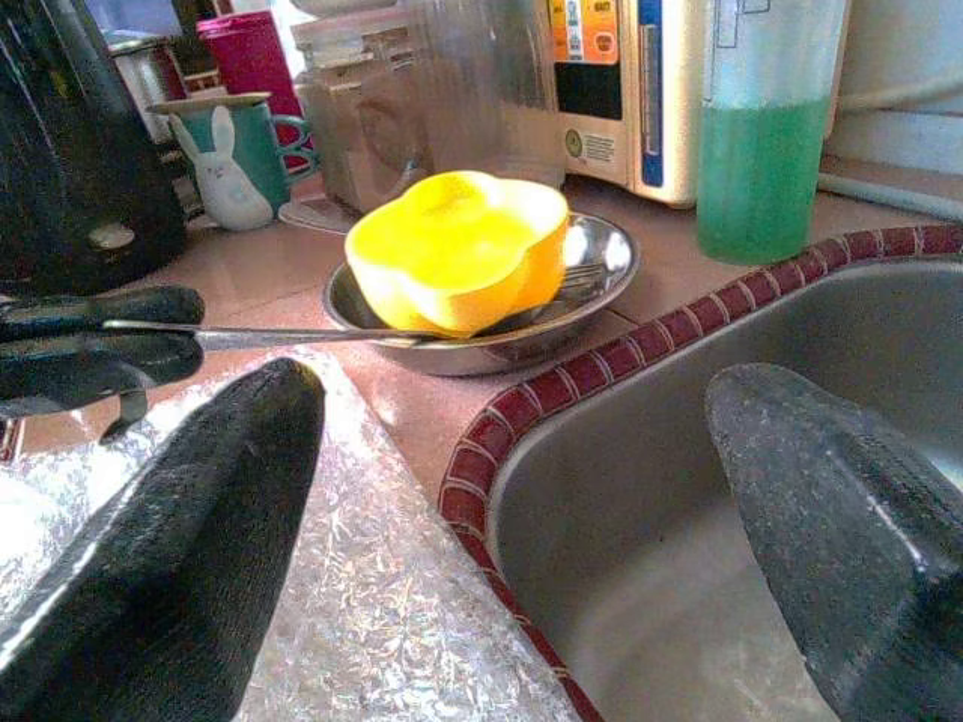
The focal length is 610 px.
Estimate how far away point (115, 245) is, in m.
0.43
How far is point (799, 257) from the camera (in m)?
0.33
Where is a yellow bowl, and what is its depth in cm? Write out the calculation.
Pixel: (455, 247)
Edge pixels: (363, 294), (567, 205)
Span in the image = sqrt((567 - 363)^2 + (294 - 205)^2) = 223 px
Real span ≈ 10.4 cm
Depth = focal length * real span / span in the image = 610 * 10.4 / 223 = 28.4 cm
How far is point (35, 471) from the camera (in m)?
0.25
